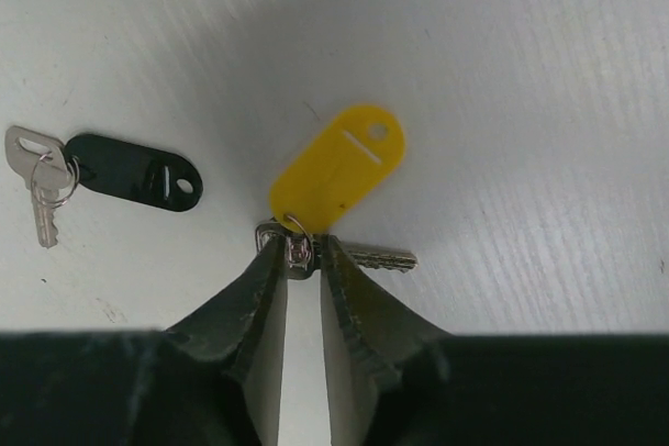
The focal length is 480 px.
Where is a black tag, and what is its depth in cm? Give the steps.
Location: (146, 176)
Edges: (66, 156), (203, 189)
Apparent size = √((203 − 66)² + (189 − 156)²) = 141 px
True size ≈ 4.9 cm
Distance from the camera = focal length × true size ÷ apparent size = 480 × 4.9 ÷ 141 = 16.7 cm
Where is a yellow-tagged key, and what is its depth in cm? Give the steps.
Location: (353, 154)
Edges: (312, 144), (363, 195)
Apparent size = √((363 − 312)² + (195 − 144)²) = 72 px
True size ≈ 2.2 cm
Distance from the camera = focal length × true size ÷ apparent size = 480 × 2.2 ÷ 72 = 14.7 cm
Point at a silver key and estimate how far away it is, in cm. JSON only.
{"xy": [36, 160], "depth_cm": 16.3}
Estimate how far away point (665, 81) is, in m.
0.109
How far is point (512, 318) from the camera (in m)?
0.155
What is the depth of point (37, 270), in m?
0.197
